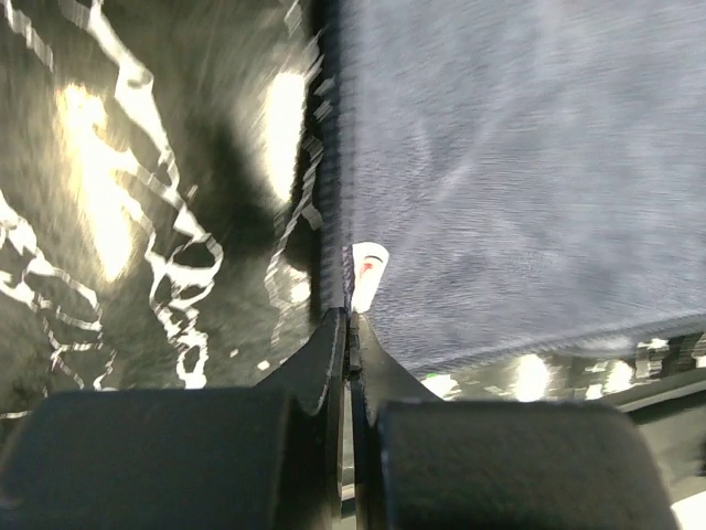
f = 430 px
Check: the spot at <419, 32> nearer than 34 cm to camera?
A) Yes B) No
A) Yes
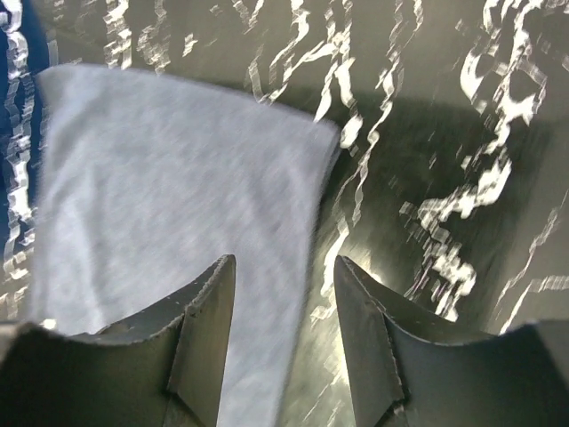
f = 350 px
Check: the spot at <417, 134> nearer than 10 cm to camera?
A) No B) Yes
A) No
